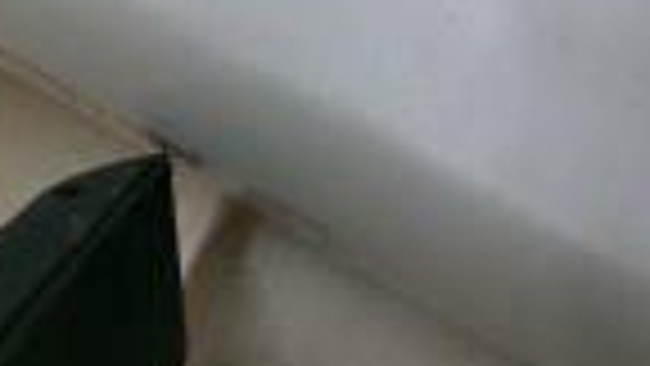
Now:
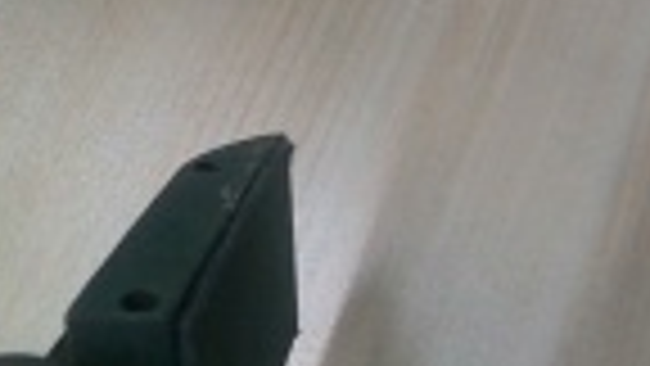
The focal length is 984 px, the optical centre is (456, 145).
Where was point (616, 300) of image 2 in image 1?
out of view
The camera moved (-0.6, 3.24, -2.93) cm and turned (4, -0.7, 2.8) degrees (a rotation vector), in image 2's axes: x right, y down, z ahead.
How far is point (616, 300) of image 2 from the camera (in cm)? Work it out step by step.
In image 1: out of view, so can't triangulate
Depth ≈ 12.3 cm
